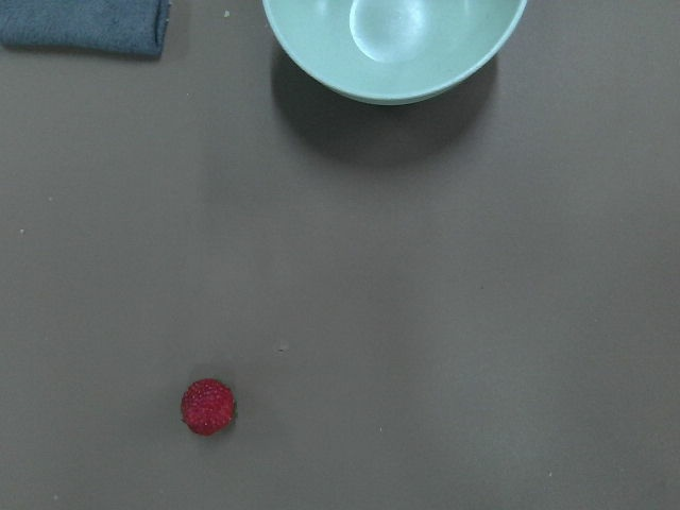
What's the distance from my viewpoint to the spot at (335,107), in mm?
Approximately 300 millimeters.
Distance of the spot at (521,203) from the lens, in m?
Approximately 0.287 meters.
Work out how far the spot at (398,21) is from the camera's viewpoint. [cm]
Approximately 29.0 centimeters.
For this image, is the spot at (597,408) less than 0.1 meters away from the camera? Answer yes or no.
No.
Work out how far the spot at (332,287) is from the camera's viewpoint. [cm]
Approximately 29.9 centimeters.
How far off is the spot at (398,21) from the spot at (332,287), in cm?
Approximately 16.3 centimeters.
